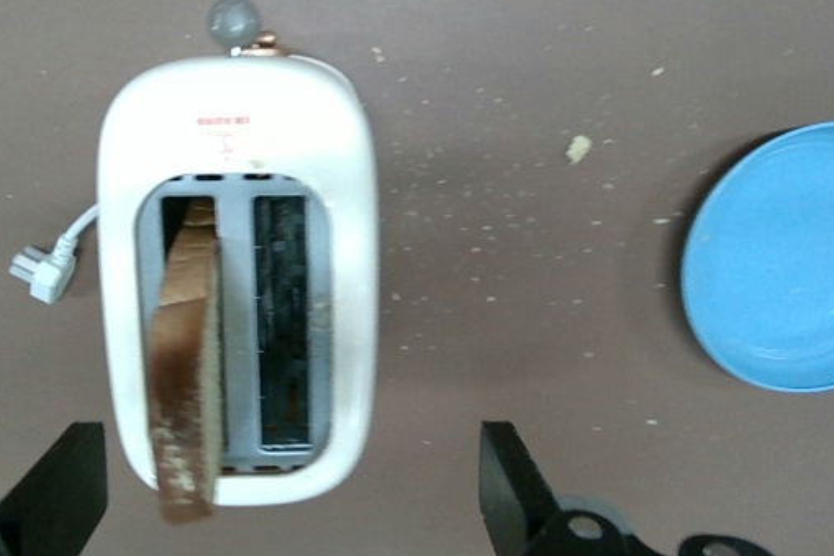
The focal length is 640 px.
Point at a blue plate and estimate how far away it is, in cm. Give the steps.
Location: (767, 258)
Endpoints: (767, 143), (767, 387)
Apparent span = 387 - 143 = 244 px
True span: about 18.2 cm
Depth = focal length * true span / apparent span = 640 * 18.2 / 244 = 47.7 cm
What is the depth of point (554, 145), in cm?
44.7
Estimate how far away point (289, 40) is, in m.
0.429
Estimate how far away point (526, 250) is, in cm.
46.1
